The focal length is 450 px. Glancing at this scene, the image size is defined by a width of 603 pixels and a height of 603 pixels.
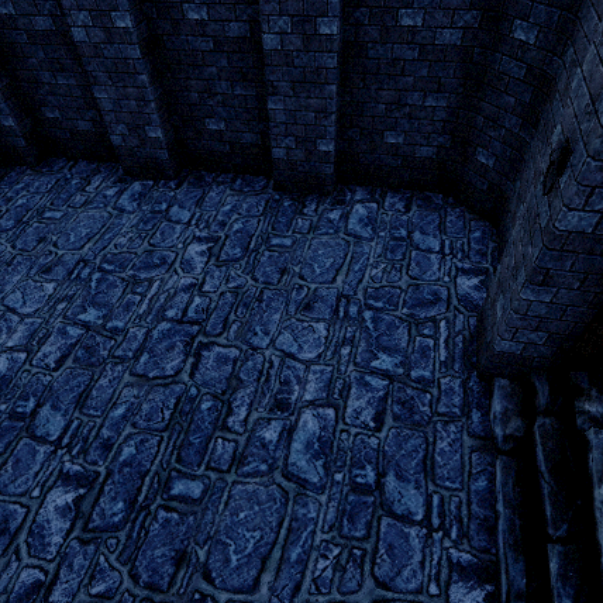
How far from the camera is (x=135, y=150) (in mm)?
7772

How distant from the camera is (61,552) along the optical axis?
3.84 meters

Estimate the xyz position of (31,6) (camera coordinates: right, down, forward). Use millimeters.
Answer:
(-3886, -4187, 6905)

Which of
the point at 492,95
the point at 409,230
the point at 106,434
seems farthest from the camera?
the point at 409,230

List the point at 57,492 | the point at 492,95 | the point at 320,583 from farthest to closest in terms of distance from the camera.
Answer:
1. the point at 492,95
2. the point at 57,492
3. the point at 320,583

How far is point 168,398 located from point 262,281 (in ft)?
6.90

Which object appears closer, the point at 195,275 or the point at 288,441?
the point at 288,441

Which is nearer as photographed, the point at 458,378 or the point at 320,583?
the point at 320,583

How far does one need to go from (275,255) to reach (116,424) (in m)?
3.18

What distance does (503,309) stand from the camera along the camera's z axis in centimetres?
450

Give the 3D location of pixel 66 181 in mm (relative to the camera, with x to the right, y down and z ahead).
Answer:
(-4154, -2081, 8160)

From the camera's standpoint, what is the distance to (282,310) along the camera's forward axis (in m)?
5.86

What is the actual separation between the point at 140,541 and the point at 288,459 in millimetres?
1568

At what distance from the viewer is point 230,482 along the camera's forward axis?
14.0 ft

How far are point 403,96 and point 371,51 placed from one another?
73cm

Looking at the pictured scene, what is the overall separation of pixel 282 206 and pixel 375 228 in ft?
5.10

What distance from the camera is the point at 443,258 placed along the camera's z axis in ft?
21.2

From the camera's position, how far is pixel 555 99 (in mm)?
5186

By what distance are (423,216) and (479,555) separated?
4873 millimetres

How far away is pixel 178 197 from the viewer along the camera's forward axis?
769cm

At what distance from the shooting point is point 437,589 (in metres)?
3.59

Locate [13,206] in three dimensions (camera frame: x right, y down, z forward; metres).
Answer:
(-4.84, -1.55, 7.67)

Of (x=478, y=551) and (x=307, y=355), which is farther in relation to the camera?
(x=307, y=355)
